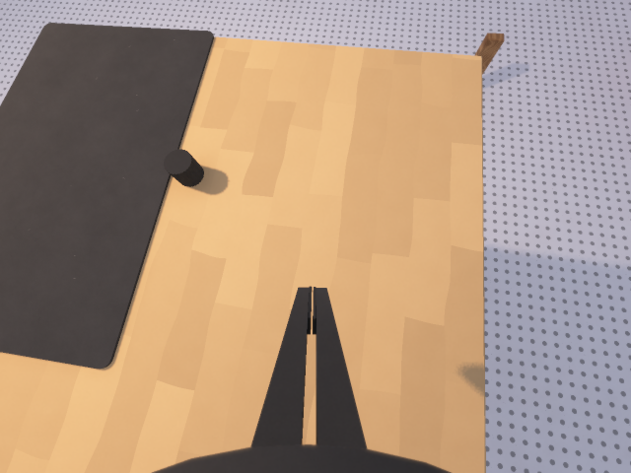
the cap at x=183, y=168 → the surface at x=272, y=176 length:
8.6 centimetres
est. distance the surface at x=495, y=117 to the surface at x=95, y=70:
160.4 centimetres
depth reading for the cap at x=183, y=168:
25.6 centimetres
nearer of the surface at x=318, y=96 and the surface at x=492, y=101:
the surface at x=318, y=96
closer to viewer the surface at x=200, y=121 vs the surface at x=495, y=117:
the surface at x=200, y=121
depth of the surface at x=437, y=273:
24.2 centimetres
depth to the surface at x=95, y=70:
32.9 centimetres
